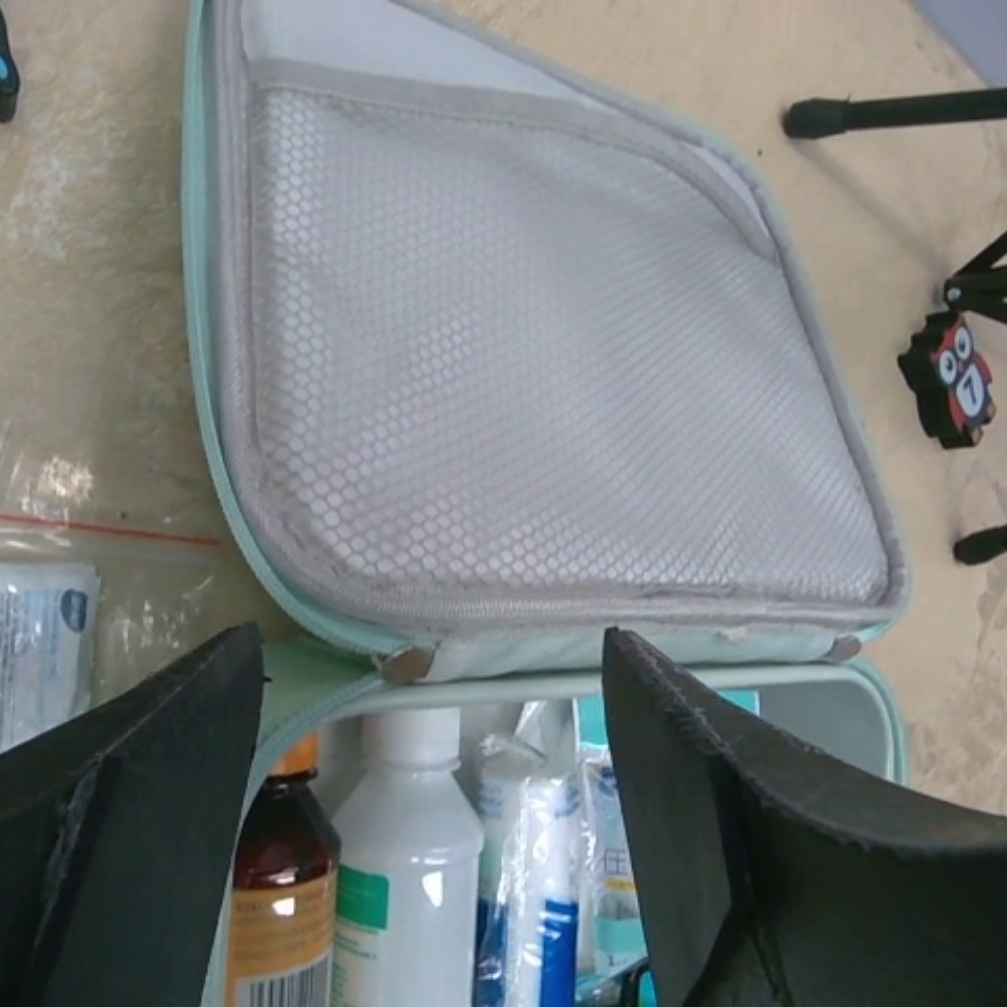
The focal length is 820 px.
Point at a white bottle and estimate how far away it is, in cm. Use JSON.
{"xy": [412, 838], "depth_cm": 22.4}
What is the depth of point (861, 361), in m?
0.429
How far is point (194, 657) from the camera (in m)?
0.124
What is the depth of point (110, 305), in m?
0.227
